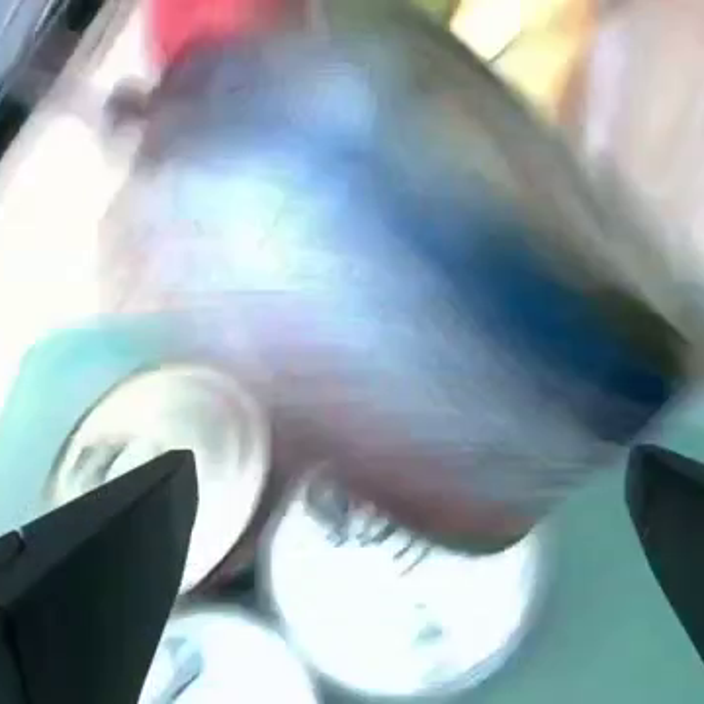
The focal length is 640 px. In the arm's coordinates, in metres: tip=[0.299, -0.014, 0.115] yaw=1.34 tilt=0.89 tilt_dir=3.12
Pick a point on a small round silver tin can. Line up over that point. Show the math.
Small round silver tin can: at (407, 615)
Where the gripper would land: (469, 578)
Gap right in the image ~ -0.020 m
Gap up in the image ~ -0.010 m
Image right, in the arm's axes = (cos(yaw), sin(yaw)) = (cos(1.34), sin(1.34)) = (0.229, 0.973)
Image up, in the arm's axes = (-sin(yaw), cos(yaw)) = (-0.973, 0.229)
Move = gap right * image right + gap up * image up = -0.020 * (0.229, 0.973) + (-0.010) * (-0.973, 0.229) = (0.005, -0.022) m
New position = tip + move = (0.299, -0.014) + (0.005, -0.022) = (0.304, -0.036) m
Length of the move = sqrt(0.005**2 + (-0.022)**2) = 0.023 m
Lined up to begin with (within 0.02 m)? 0.023 >= 0.02, so no
